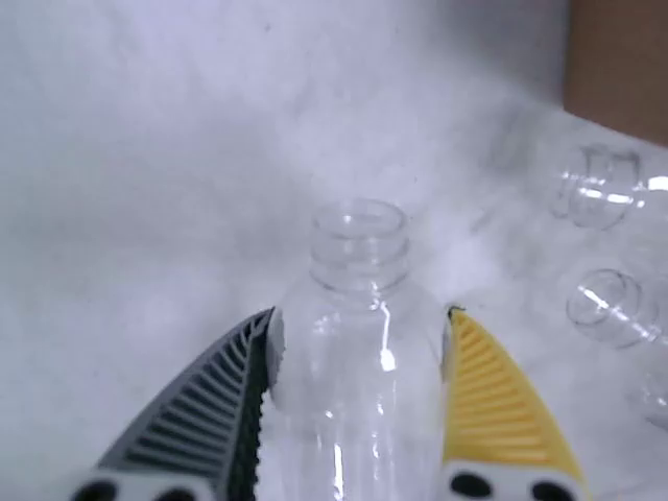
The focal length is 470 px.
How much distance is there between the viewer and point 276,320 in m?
0.123

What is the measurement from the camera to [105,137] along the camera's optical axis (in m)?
0.131

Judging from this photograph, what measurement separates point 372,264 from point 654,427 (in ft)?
0.421

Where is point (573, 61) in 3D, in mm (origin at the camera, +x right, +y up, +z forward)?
(62, 46, 118)

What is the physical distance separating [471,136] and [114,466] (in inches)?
4.46

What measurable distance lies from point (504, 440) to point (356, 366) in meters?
0.056

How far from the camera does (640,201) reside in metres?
0.134

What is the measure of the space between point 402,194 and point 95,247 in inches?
3.72

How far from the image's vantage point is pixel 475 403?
0.308 ft

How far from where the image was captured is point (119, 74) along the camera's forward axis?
12.4 centimetres

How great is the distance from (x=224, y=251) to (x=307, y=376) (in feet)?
0.149

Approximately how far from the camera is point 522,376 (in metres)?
0.100

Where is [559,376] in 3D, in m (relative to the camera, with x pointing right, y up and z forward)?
(0.081, -0.045, 0.164)

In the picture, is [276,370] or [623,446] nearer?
[276,370]

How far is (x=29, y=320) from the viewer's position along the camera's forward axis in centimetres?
15.7

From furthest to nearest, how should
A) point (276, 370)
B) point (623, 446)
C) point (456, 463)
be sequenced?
point (623, 446)
point (276, 370)
point (456, 463)

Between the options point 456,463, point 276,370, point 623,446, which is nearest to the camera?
point 456,463

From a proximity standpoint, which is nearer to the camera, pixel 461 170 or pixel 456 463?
pixel 456 463

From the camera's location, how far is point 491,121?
0.129 metres

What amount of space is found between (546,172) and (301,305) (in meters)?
0.080

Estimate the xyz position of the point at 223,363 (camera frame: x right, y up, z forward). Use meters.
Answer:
(-0.023, -0.026, 0.105)

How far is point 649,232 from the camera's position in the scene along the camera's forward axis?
13.6 centimetres

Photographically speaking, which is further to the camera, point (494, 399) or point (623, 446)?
point (623, 446)
